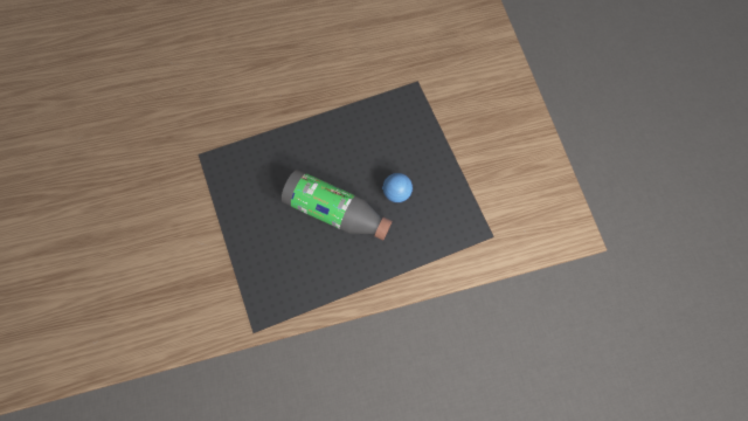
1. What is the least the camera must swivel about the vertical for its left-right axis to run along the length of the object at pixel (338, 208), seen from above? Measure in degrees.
25
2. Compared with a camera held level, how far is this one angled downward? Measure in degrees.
73
